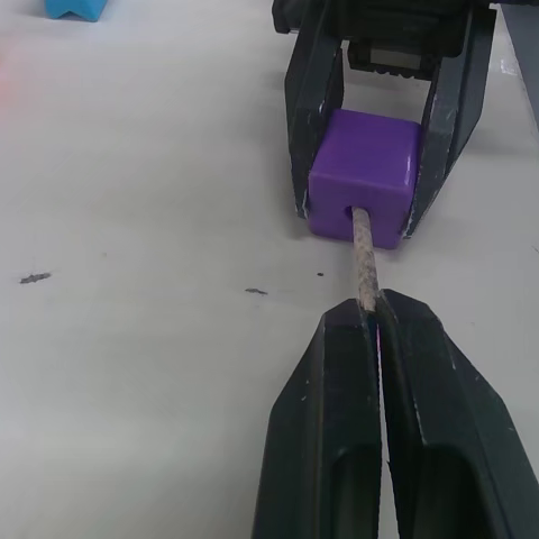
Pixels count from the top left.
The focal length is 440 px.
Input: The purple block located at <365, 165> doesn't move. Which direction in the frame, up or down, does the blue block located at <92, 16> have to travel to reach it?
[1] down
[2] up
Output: [1] down
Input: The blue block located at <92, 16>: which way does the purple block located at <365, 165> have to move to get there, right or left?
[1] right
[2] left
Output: [2] left
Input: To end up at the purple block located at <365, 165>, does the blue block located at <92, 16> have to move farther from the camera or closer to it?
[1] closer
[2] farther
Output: [1] closer
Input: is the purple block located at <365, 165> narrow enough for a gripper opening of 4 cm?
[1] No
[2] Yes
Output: [2] Yes
